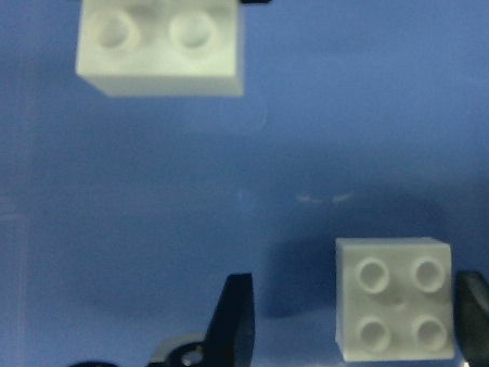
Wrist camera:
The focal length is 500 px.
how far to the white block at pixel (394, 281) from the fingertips 2.4 centimeters
